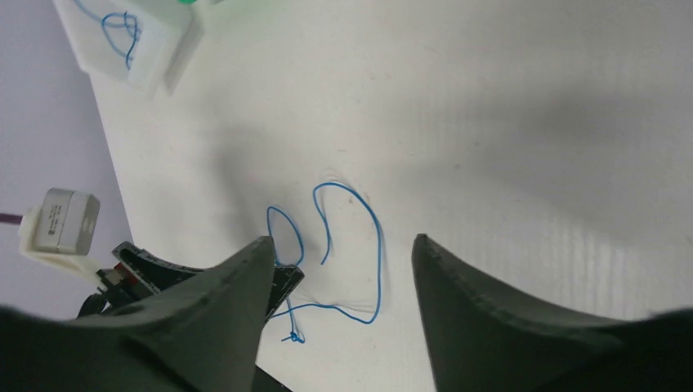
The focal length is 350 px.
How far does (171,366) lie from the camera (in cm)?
6.2

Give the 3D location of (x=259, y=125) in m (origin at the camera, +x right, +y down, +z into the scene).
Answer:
(-0.076, -0.064, 0.305)

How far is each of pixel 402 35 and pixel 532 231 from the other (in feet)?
0.407

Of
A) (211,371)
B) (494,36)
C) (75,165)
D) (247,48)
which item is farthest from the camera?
(75,165)

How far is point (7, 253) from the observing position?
594 millimetres

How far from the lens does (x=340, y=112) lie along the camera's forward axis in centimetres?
23.8

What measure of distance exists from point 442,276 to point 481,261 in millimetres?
102

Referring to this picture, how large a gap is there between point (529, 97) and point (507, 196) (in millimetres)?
48

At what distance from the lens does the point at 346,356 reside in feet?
0.994

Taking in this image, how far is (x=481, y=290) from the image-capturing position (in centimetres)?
8.6

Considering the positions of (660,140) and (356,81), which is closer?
(660,140)

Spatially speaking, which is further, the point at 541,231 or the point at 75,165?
the point at 75,165

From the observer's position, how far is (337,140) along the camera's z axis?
0.247 metres

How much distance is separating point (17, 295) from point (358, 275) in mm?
687

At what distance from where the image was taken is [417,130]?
20.2cm

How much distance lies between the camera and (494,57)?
0.542 ft

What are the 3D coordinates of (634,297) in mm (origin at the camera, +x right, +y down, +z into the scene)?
(124, 43, 151)
